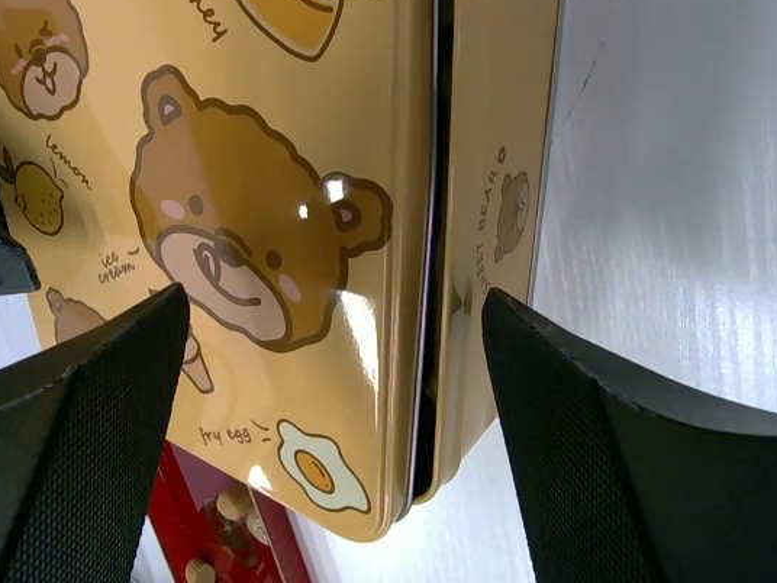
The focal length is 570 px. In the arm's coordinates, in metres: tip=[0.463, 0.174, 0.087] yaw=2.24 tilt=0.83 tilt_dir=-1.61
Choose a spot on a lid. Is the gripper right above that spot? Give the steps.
Lid: at (202, 79)
Going straight down, the gripper lands at: (333, 303)
Gap right in the image ≈ -0.036 m
Gap up in the image ≈ 0.056 m
Image right, in the arm's axes = (cos(yaw), sin(yaw)) = (cos(2.24), sin(2.24)) = (-0.620, 0.784)
Image up, in the arm's axes = (-sin(yaw), cos(yaw)) = (-0.784, -0.620)
Move = gap right × image right + gap up × image up = -0.036 × (-0.620, 0.784) + 0.056 × (-0.784, -0.620) = (-0.022, -0.063) m
New position = tip + move = (0.463, 0.174) + (-0.022, -0.063) = (0.441, 0.111) m
Distance to move = √((-0.022)² + (-0.063)²) = 0.067 m
Lined up (within 0.02 m)? 0.067 ≥ 0.02, so no
